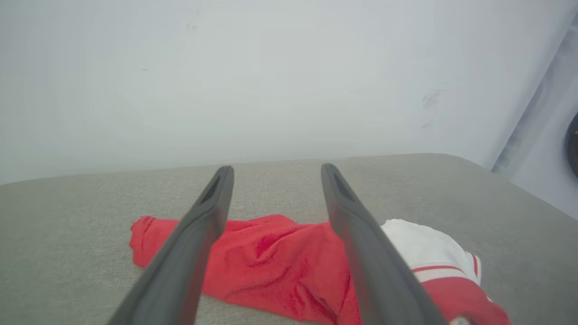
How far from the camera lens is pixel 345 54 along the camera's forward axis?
1.919 ft

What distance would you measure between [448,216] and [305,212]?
231 millimetres

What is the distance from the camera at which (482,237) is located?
0.311 meters

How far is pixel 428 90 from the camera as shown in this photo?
2.307 feet

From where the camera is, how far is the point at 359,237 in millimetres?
70

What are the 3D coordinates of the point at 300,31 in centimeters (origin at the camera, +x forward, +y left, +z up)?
(53.2, -3.3, 30.3)

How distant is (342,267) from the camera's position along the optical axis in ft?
0.654

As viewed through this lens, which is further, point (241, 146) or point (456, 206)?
point (241, 146)

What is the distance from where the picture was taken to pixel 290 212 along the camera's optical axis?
12.72 inches

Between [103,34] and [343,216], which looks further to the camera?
[103,34]

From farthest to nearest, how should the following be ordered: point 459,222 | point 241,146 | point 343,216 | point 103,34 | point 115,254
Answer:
point 241,146, point 103,34, point 459,222, point 115,254, point 343,216

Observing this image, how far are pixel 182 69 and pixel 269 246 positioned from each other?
46.2 cm

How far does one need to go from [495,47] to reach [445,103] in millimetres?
236

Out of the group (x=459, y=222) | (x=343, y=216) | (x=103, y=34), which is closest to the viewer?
(x=343, y=216)

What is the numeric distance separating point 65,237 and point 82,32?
0.416 meters

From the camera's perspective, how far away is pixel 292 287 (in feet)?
0.687

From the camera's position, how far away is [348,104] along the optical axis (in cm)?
65.3

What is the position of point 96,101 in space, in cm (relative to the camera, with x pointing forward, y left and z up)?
(49.0, 43.3, 12.5)

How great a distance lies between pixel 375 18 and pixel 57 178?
2.546 ft

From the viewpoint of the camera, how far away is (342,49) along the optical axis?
1.892 feet

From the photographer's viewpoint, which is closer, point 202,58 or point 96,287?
point 96,287

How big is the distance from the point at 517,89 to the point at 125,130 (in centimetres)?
132.8

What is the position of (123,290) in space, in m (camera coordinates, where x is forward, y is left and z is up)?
(0.211, 0.161, -0.133)
